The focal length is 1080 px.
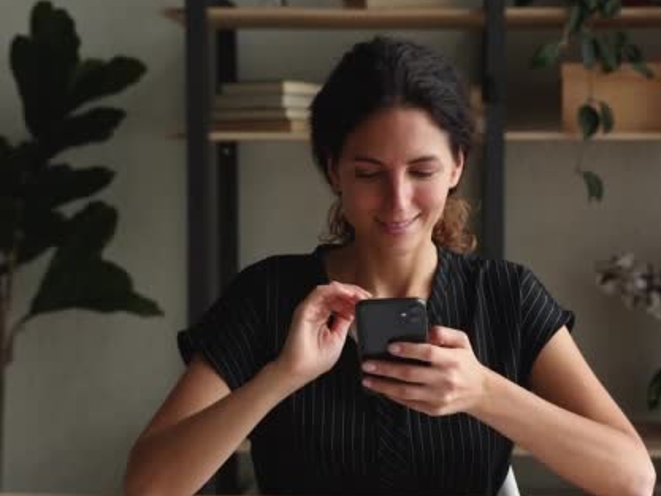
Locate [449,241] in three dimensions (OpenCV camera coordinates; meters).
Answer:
(0.21, -0.01, 1.89)

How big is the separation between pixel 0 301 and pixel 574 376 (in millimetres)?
2021

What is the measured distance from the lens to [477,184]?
3208 millimetres

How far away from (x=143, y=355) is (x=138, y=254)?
315 mm

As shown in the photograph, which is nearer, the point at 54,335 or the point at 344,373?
the point at 344,373

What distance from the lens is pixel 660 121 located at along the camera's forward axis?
2793 mm

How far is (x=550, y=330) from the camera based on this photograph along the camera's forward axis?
66.3 inches

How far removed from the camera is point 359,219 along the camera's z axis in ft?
5.23

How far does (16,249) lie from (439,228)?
1617mm

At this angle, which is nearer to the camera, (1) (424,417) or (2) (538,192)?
(1) (424,417)

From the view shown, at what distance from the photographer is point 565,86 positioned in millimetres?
2791

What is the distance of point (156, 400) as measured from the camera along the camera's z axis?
338 centimetres

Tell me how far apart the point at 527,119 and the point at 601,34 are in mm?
334

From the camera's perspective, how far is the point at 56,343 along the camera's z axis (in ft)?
11.2

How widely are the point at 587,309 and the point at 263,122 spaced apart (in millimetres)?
1137

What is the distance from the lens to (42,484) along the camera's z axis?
3.44 meters

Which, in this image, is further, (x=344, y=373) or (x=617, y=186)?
(x=617, y=186)

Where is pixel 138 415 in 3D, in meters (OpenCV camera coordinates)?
(-0.59, 0.52, 3.38)

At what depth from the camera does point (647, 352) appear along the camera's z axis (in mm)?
3198

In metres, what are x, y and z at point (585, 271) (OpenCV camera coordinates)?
(0.76, 0.07, 3.22)

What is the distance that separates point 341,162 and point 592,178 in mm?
1464
